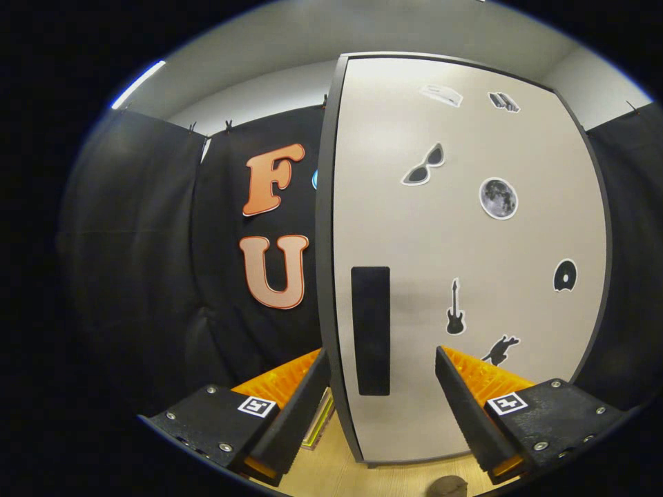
<question>Which is the closer of the two, the point at (274, 172) or the shoe cabinet door at (464, 242)?</question>
<answer>the shoe cabinet door at (464, 242)</answer>
<question>So how far away from us is the point at (341, 215) in this picture, in meters? Round it.</question>
<answer>0.21 m</answer>
<question>For this image, determine the depth of the point at (563, 190). Give it in meters. Round it.</question>
<answer>0.14 m</answer>
<question>What's the distance to the point at (528, 215) from the camera position, in meters? Round it.</question>
<answer>0.16 m</answer>
<question>what depth is the point at (338, 248) at
Give it in meters. Round it.</question>
<answer>0.21 m</answer>
<question>Range to the point at (445, 210), in meters? Round it.</question>
<answer>0.18 m</answer>
<question>Give the depth of the point at (503, 218) relative to the camera. Give it in meters. Round it.</question>
<answer>0.17 m</answer>
